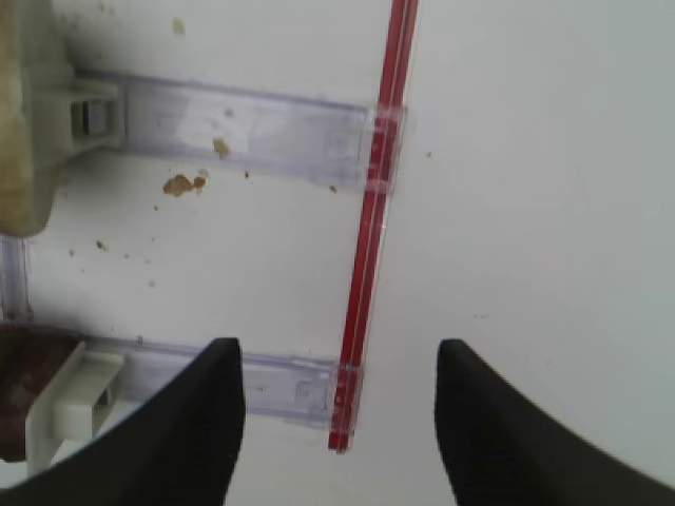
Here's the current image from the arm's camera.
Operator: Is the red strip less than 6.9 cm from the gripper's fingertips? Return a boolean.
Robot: False
